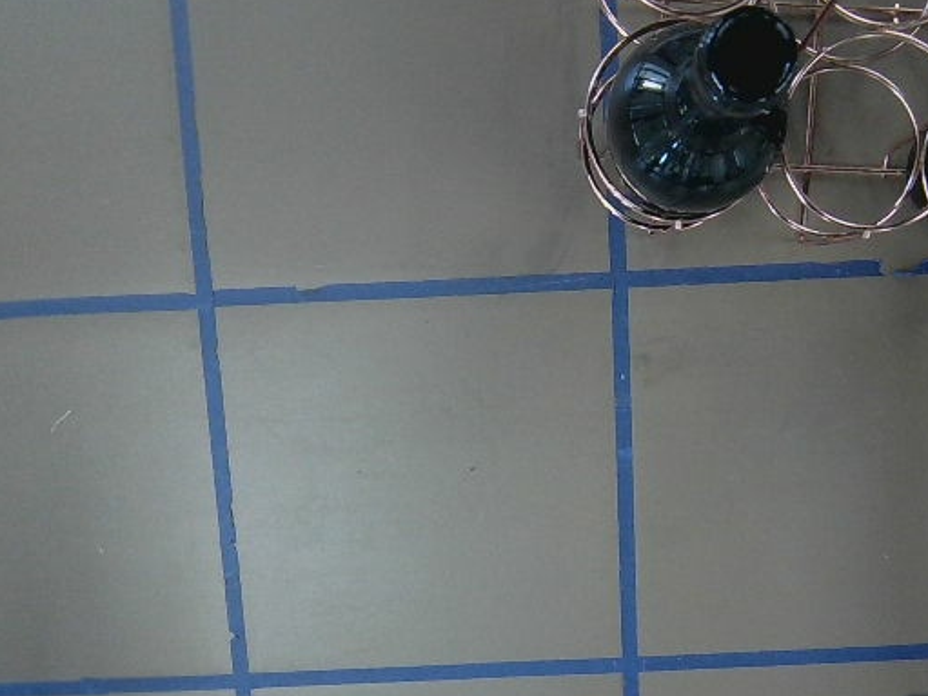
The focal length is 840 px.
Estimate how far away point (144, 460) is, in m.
0.51
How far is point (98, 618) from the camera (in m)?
0.52
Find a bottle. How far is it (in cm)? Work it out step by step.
Location: (709, 151)
Edges: (685, 21), (729, 203)
Apparent span = sqrt((729 - 685)^2 + (203 - 21)^2) = 187 px
Real span ≈ 7.0 cm
Distance = focal length * real span / apparent span = 840 * 7.0 / 187 = 31.4 cm
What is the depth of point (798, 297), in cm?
49.3
